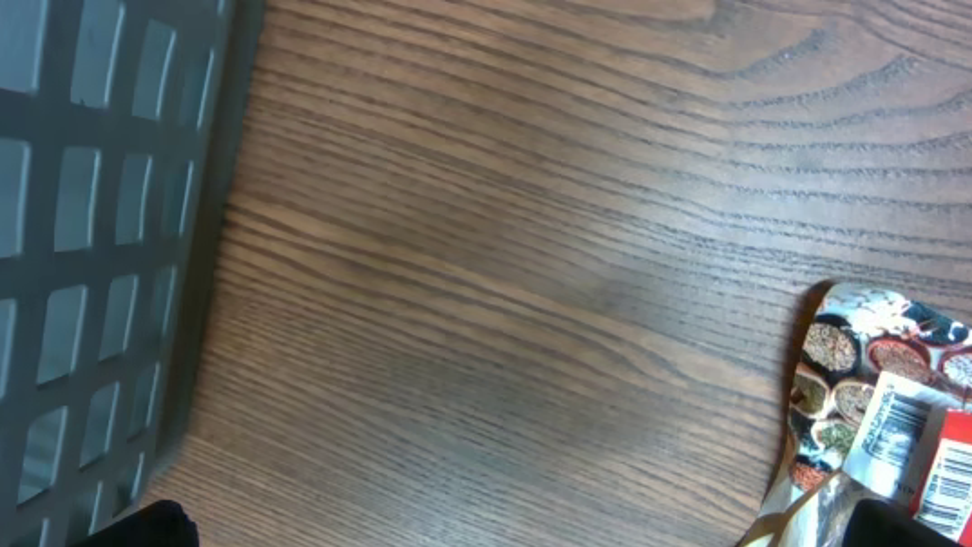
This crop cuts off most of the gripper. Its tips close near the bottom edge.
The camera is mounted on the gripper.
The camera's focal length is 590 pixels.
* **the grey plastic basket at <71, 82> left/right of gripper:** left
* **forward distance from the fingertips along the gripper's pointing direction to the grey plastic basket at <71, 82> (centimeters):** 7.3
